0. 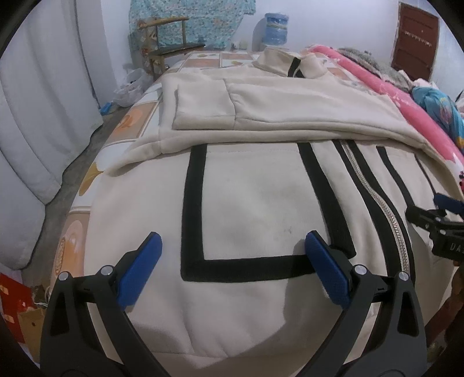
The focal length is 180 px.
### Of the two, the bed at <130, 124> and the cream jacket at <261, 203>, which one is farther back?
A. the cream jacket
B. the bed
B. the bed

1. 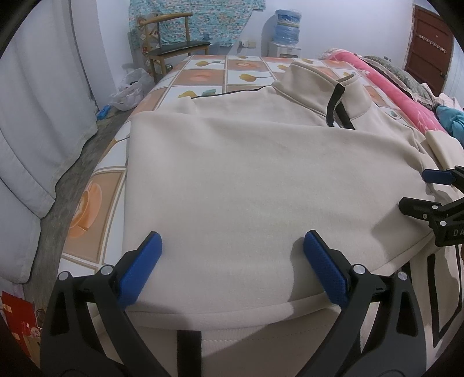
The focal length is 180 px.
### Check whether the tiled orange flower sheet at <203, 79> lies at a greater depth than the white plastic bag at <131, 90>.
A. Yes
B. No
B. No

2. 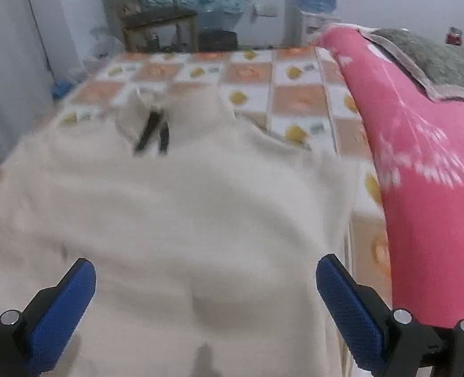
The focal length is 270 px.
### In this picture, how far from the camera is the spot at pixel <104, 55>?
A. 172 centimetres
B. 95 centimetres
A. 172 centimetres

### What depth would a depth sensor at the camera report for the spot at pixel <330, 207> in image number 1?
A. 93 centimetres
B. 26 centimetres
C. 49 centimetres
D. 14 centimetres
D. 14 centimetres

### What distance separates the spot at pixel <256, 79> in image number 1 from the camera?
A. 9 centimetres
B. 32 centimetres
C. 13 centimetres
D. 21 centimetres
B. 32 centimetres

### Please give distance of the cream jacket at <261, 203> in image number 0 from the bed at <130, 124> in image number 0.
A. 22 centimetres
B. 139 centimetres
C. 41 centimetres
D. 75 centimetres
A. 22 centimetres

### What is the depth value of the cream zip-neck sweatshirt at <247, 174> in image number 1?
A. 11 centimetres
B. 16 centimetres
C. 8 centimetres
B. 16 centimetres

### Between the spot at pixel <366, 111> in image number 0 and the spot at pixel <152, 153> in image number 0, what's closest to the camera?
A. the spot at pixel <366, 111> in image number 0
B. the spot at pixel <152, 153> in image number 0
B. the spot at pixel <152, 153> in image number 0

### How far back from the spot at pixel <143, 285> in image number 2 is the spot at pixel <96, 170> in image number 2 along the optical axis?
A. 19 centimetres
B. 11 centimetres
B. 11 centimetres

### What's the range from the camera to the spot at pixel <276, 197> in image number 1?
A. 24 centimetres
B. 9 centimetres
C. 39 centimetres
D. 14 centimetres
D. 14 centimetres

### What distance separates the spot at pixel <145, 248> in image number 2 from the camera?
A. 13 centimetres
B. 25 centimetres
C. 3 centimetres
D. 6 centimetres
B. 25 centimetres

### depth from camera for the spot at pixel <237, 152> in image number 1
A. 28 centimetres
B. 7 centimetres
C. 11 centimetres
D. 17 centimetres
D. 17 centimetres

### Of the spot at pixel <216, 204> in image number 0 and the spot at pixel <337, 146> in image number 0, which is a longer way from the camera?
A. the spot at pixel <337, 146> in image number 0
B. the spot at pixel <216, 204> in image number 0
A. the spot at pixel <337, 146> in image number 0

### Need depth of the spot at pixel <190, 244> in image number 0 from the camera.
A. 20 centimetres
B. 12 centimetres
B. 12 centimetres

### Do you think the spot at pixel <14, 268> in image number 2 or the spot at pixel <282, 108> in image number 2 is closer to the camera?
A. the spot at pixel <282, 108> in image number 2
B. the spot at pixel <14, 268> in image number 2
B. the spot at pixel <14, 268> in image number 2

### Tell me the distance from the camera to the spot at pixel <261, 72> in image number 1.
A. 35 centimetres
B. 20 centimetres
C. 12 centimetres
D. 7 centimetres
A. 35 centimetres

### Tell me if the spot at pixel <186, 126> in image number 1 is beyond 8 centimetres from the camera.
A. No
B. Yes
B. Yes

